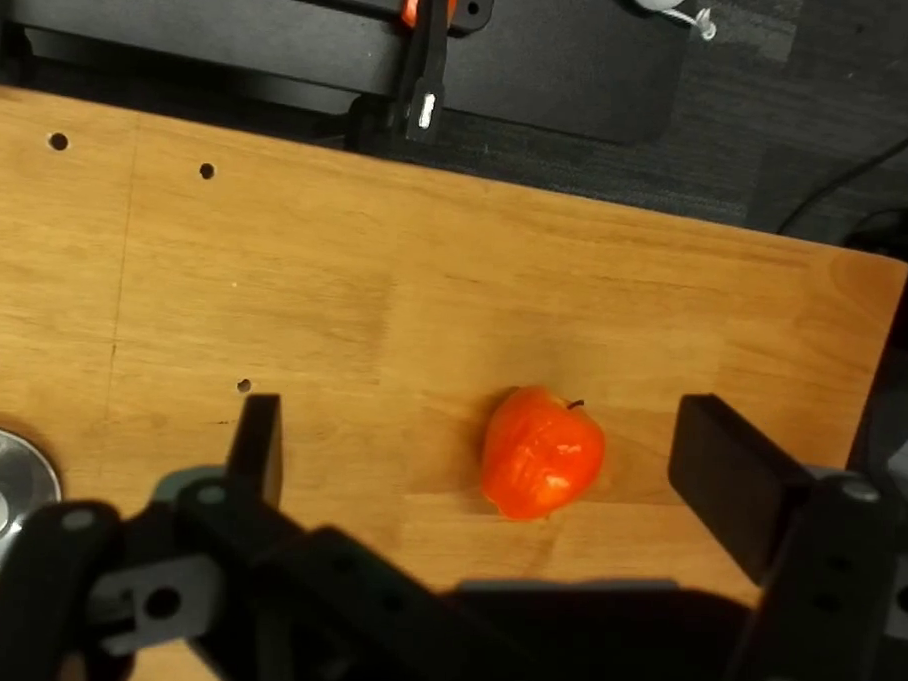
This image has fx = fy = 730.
Would you mind estimating how wide the orange-red fruit seen at (x=544, y=453) is?
A) 4.6 in
B) 6.9 in
C) 3.0 in
D) 2.0 in
-> C)
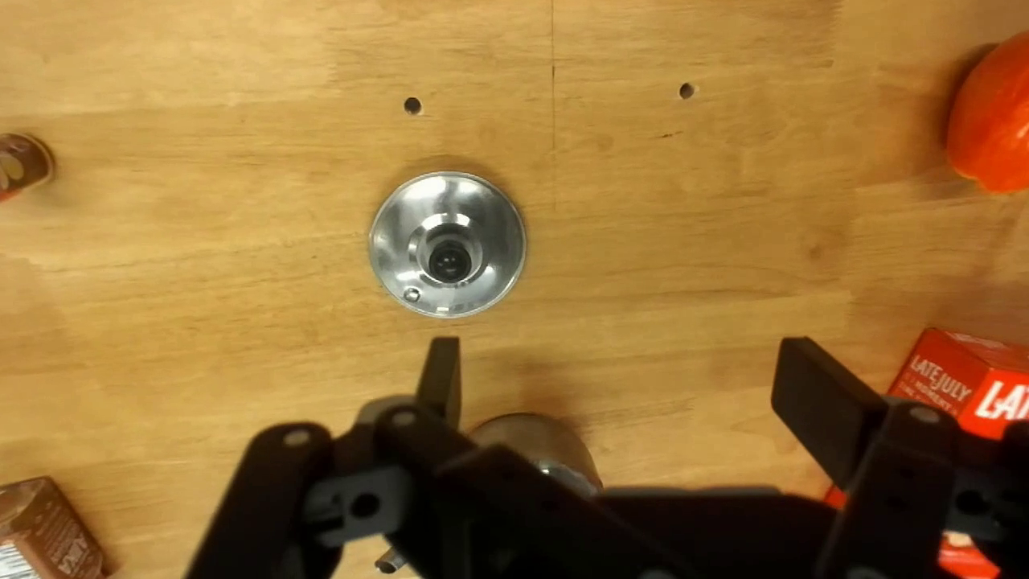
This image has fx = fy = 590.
Would you mind estimating how wide the lid seen at (x=486, y=232) is?
A) 2.6 in
B) 3.7 in
-> B)
